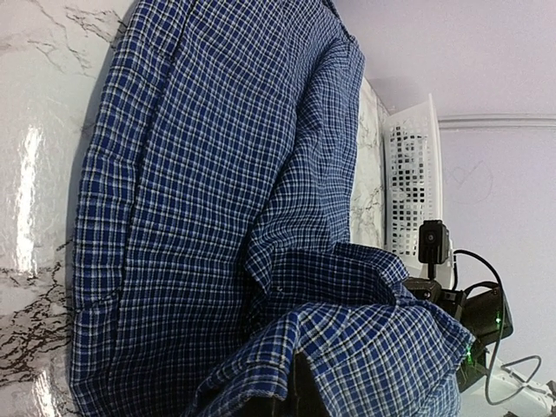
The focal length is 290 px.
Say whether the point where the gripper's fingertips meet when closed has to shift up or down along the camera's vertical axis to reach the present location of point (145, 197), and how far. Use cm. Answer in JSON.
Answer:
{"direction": "up", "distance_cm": 6.1}

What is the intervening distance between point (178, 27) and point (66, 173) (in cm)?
9.2

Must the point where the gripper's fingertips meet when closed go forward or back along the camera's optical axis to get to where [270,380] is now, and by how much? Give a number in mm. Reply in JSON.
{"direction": "back", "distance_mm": 20}

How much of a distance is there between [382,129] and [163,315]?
51.5 cm

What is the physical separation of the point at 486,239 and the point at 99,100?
2.586 ft

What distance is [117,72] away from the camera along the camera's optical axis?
0.106 m

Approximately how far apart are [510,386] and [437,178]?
1.186ft

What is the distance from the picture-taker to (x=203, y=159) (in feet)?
0.484

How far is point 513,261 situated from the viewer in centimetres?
56.9

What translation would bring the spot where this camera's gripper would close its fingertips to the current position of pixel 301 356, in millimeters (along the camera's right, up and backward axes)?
(5, 7, 6)

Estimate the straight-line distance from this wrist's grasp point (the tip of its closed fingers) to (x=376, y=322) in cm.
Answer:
4.3

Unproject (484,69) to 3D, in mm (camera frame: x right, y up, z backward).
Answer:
(360, 260, -396)

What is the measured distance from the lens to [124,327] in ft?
0.370

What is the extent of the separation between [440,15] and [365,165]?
0.827 feet

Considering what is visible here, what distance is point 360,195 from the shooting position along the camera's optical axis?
15.93 inches

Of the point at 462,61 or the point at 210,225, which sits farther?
the point at 462,61

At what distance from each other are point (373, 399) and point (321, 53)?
0.284 meters

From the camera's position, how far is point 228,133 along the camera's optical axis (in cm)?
16.0

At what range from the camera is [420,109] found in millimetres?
466

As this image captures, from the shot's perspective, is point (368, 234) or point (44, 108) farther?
point (368, 234)

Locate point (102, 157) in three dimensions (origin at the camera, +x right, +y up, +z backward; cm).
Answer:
(-7.5, 2.4, -10.5)

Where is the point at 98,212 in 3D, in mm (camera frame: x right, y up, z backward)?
(-75, 1, -103)

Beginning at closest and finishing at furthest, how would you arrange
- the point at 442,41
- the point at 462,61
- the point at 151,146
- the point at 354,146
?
the point at 151,146 → the point at 354,146 → the point at 442,41 → the point at 462,61

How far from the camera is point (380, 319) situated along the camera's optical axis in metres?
0.114

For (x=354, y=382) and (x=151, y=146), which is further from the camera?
(x=151, y=146)

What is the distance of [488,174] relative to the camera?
0.620 meters

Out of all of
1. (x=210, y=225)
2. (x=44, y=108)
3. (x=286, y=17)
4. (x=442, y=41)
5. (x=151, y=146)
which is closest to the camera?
(x=44, y=108)
